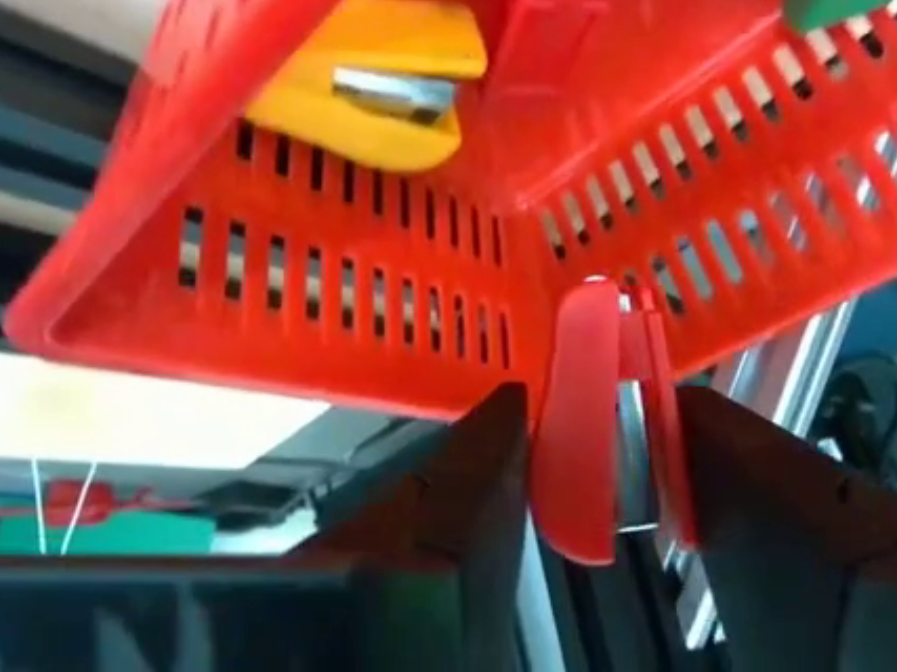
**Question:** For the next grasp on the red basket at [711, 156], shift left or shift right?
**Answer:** right

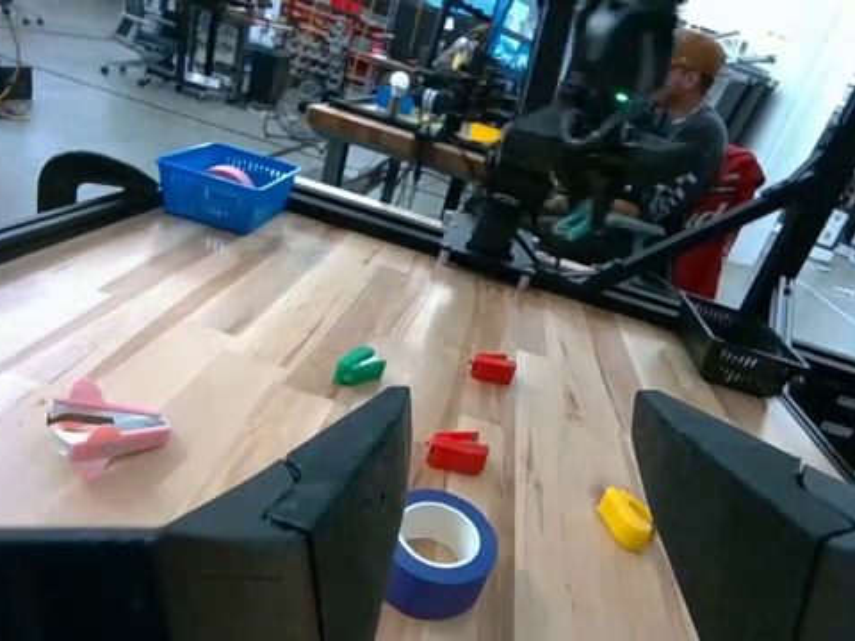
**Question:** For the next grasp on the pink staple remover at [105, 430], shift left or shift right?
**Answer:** left

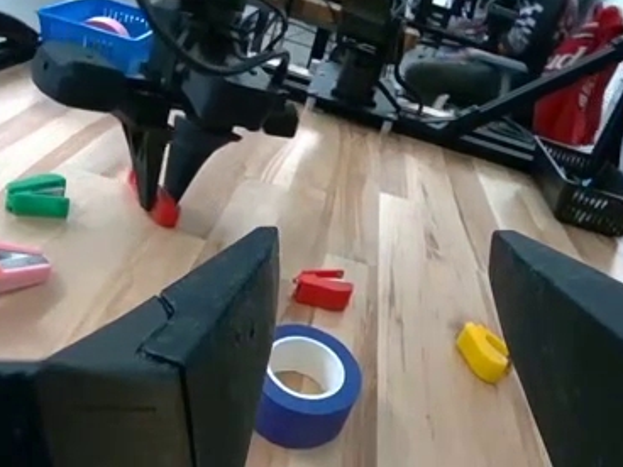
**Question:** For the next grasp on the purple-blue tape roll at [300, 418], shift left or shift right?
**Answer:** left

